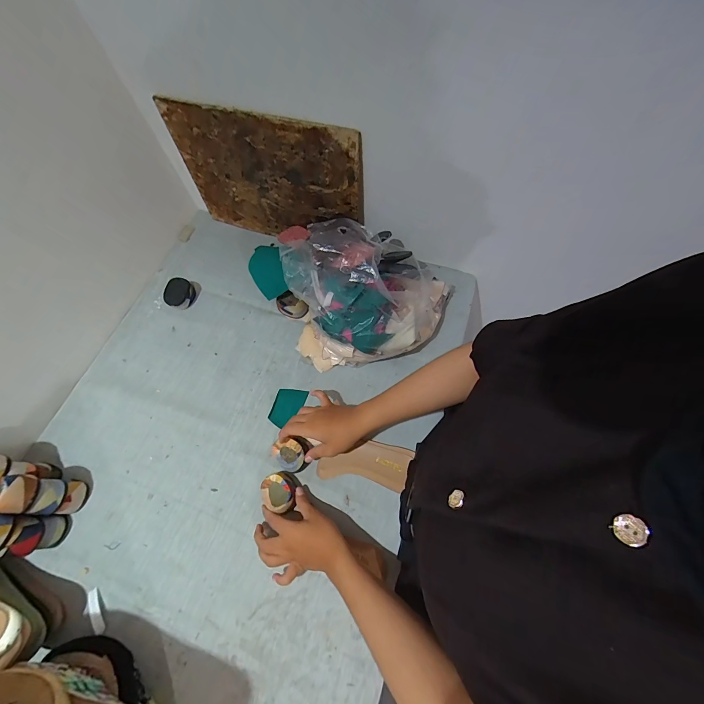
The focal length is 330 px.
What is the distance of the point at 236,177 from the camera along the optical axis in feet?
2.11

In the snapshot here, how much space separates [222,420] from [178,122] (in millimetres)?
531

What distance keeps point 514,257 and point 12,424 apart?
939mm

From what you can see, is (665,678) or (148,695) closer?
(665,678)

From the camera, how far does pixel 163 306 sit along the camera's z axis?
2.271ft

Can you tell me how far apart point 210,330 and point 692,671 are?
2.340 feet

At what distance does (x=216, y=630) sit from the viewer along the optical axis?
470mm

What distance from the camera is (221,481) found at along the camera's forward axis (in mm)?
549

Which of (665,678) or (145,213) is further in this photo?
(145,213)

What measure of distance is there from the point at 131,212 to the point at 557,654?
0.94 metres

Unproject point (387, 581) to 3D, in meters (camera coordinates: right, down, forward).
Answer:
(0.050, 0.328, 0.464)

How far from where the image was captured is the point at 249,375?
2.051 feet

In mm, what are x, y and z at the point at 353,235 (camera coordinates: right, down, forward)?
(2, -183, 512)

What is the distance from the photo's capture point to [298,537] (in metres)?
0.46

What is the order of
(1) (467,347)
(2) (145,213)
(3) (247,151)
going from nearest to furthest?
(1) (467,347) < (3) (247,151) < (2) (145,213)

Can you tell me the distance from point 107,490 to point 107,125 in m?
0.66

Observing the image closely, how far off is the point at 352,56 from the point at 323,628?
0.77 meters

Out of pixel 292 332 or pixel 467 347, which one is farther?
pixel 292 332

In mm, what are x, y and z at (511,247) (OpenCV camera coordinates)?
(290, -190, 595)

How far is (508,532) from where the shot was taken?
20.2cm

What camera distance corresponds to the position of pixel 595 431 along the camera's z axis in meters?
0.20

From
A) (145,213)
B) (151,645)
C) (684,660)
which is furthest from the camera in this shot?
(145,213)

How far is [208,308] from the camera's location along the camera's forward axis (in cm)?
69.5
